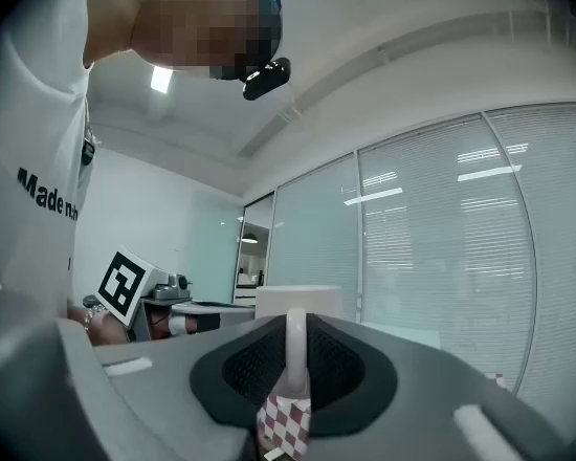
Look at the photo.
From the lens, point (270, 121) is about 2.49 meters away.
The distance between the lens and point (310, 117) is 2.18 meters.
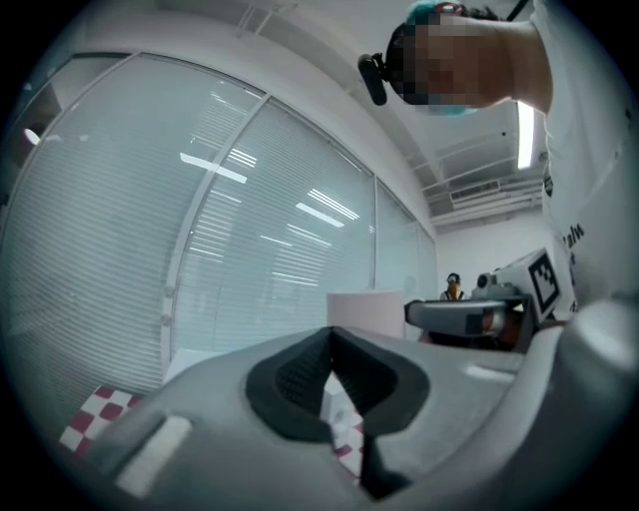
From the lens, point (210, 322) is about 0.47 meters away.
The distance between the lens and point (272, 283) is 0.65 meters.
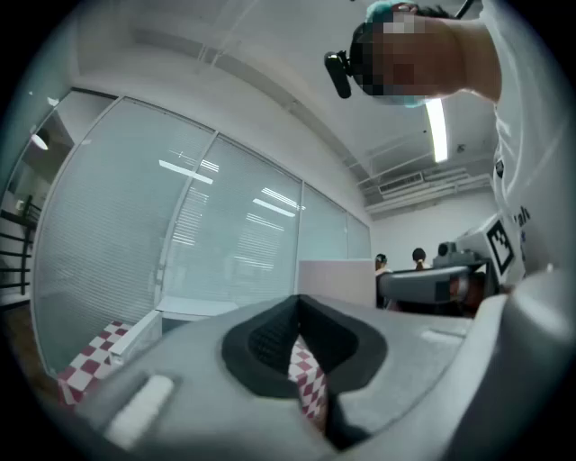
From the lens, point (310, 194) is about 1.90 meters away.
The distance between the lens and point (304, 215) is 1.74 meters.
